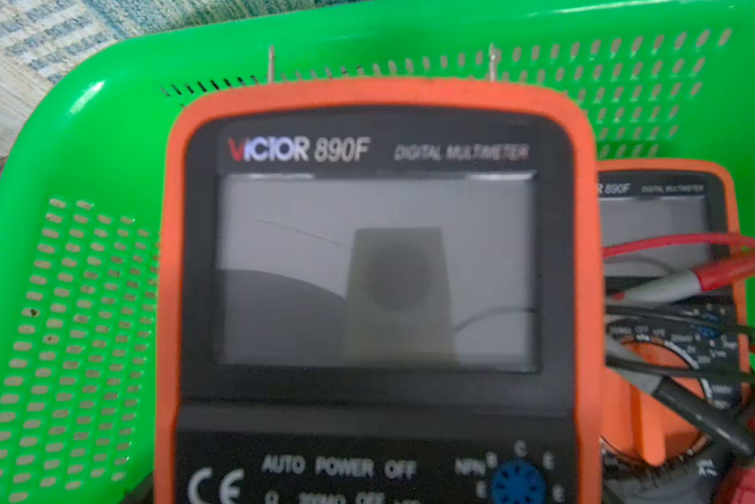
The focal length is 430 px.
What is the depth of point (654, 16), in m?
0.153
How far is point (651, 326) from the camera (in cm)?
17.1
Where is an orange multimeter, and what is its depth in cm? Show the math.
Position in the image: (298, 454)
Endpoints: (158, 348), (603, 356)
Span in pixels = √((603 - 158)² + (356 - 348)²) = 445 px
Physical span ≈ 6.9 cm
Distance from the camera = focal length · physical span / span in pixels = 430 · 6.9 / 445 = 6.7 cm
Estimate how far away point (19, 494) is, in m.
0.200
